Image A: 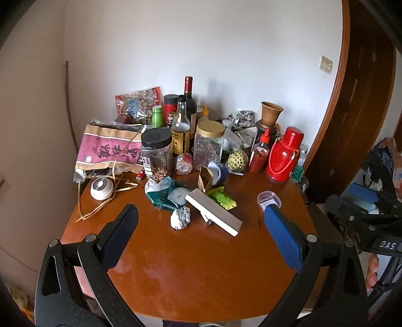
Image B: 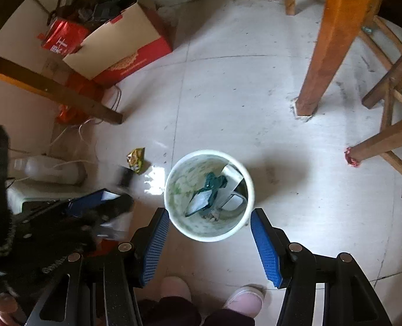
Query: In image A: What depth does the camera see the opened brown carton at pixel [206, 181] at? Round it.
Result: approximately 0.47 m
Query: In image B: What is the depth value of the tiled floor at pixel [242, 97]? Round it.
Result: approximately 0.53 m
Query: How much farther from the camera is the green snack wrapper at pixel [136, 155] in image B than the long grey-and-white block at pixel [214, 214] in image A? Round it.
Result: 0.24 m
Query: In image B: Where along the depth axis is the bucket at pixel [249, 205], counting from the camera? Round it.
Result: approximately 0.32 m
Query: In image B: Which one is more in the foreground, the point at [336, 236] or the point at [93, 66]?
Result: the point at [336, 236]
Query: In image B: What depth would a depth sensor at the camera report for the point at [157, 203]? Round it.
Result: approximately 0.57 m
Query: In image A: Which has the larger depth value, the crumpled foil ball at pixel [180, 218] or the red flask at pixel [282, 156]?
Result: the red flask
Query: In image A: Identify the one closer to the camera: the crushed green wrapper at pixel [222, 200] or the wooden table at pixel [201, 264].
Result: the wooden table
